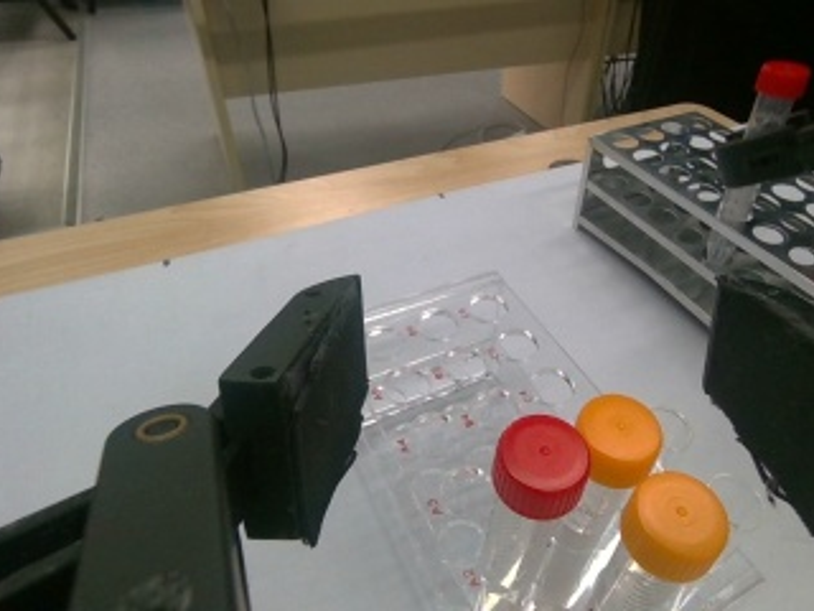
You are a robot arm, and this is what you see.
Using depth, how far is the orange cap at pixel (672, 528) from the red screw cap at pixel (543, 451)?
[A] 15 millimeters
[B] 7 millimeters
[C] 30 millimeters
C

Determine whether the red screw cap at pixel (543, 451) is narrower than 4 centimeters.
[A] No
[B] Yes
B

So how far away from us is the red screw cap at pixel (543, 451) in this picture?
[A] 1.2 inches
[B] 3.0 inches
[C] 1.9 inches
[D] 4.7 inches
D

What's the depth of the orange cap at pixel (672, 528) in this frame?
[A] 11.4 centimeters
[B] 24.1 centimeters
A

